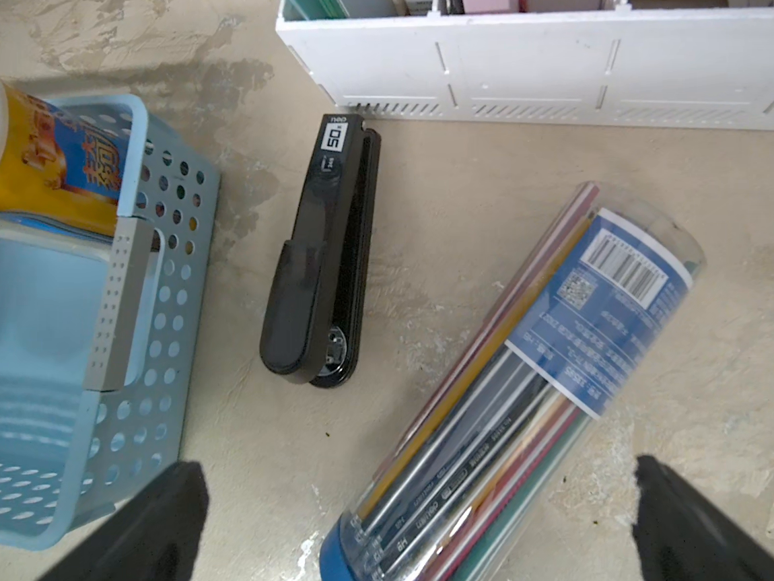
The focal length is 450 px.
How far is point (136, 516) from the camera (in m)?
0.077
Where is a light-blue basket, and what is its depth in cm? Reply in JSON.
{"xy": [45, 450], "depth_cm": 30.5}
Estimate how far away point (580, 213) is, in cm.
20.6
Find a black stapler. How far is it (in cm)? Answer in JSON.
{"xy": [319, 282], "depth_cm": 23.4}
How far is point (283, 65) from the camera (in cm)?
33.6
